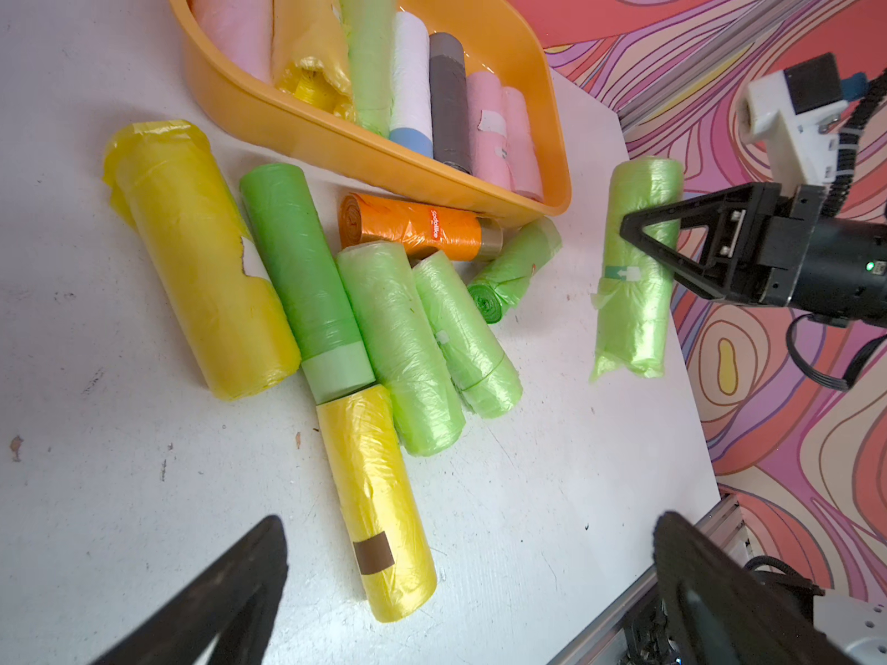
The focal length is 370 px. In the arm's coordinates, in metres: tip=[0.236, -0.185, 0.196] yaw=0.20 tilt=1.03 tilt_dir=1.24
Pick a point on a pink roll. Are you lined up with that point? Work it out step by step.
Pink roll: pixel (488, 128)
Where the gripper would land if lowered straight down: (272, 505)
Gap right in the picture ≈ 0.129 m
Gap up in the picture ≈ 0.321 m
Picture right, in the arm's axes = (cos(yaw), sin(yaw)) = (cos(0.20), sin(0.20)) = (0.980, 0.199)
Picture up, in the arm's axes = (-sin(yaw), cos(yaw)) = (-0.199, 0.980)
Move = gap right * picture right + gap up * picture up = 0.129 * (0.980, 0.199) + 0.321 * (-0.199, 0.980) = (0.063, 0.340) m
Goal = tip + move = (0.236, -0.185) + (0.063, 0.340) = (0.299, 0.155) m
Length of the move = sqrt(0.063^2 + 0.340^2) = 0.346 m
Lined up (within 0.02 m)? 0.346 >= 0.02, so no
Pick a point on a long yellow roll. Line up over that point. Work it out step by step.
Long yellow roll: pixel (173, 199)
Where the gripper would land if lowered straight down: (272, 505)
Gap right in the picture ≈ -0.084 m
Gap up in the picture ≈ 0.141 m
Picture right, in the arm's axes = (cos(yaw), sin(yaw)) = (cos(0.20), sin(0.20)) = (0.980, 0.199)
Picture up, in the arm's axes = (-sin(yaw), cos(yaw)) = (-0.199, 0.980)
Move = gap right * picture right + gap up * picture up = -0.084 * (0.980, 0.199) + 0.141 * (-0.199, 0.980) = (-0.110, 0.121) m
Goal = tip + move = (0.236, -0.185) + (-0.110, 0.121) = (0.126, -0.064) m
Length of the move = sqrt((-0.110)^2 + 0.121^2) = 0.164 m
Lined up before moving (within 0.02 m)? 0.164 >= 0.02, so no
